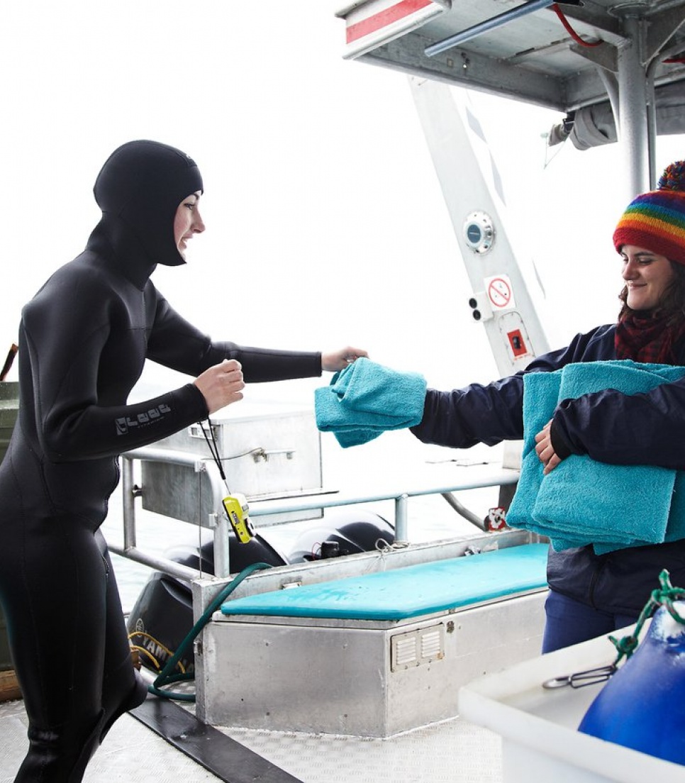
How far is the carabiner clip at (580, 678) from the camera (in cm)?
91.7
